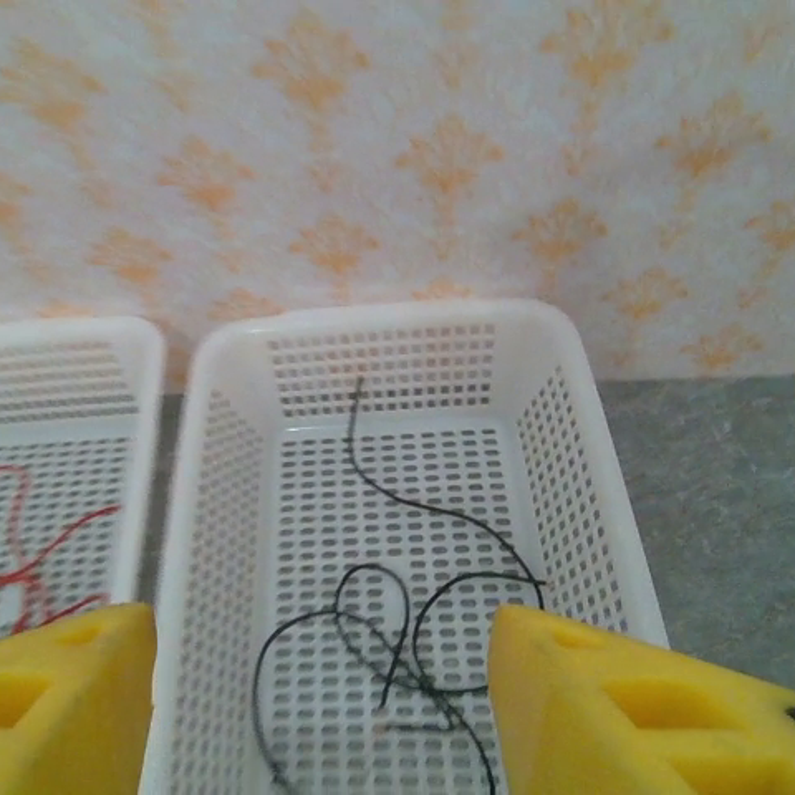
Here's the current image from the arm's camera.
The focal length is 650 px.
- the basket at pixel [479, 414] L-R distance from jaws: right by 12.3 cm
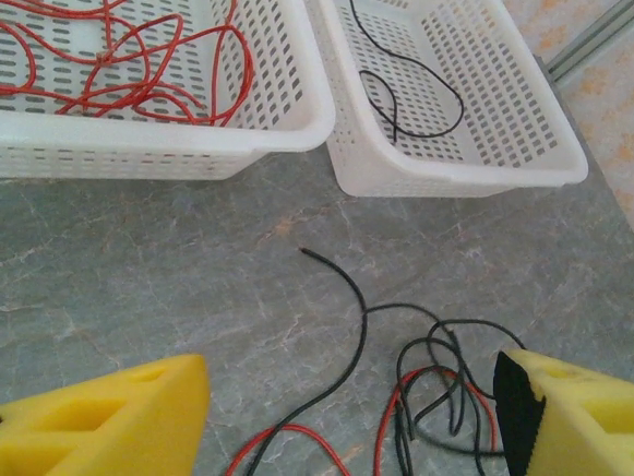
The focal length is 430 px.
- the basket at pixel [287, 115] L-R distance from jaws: left by 4.3 cm
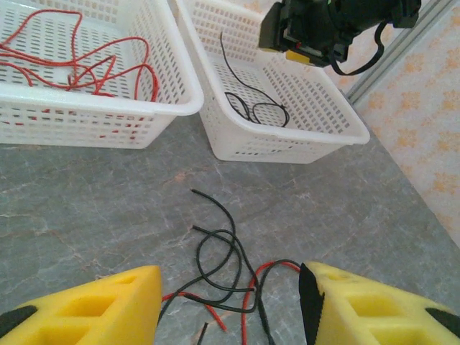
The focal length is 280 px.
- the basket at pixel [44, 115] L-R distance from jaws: left by 16.5 cm
